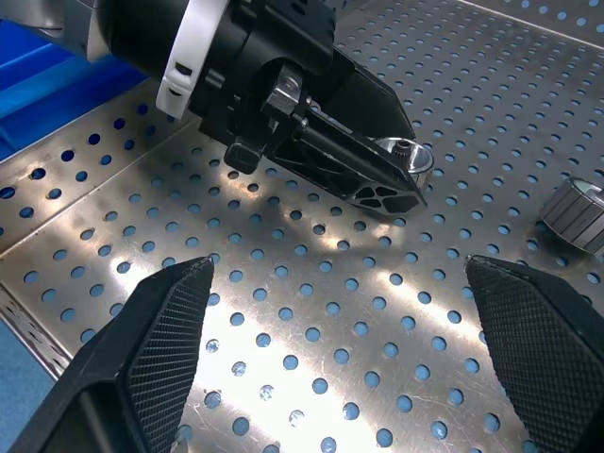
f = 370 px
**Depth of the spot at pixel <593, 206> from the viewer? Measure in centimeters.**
About 16 cm.

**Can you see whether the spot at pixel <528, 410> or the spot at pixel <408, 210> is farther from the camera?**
I think the spot at pixel <408, 210>.

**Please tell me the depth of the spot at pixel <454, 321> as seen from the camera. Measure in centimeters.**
The depth is 17 cm.

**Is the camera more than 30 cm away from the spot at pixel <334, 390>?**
No.

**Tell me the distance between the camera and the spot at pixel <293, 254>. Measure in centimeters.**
19 cm, roughly.

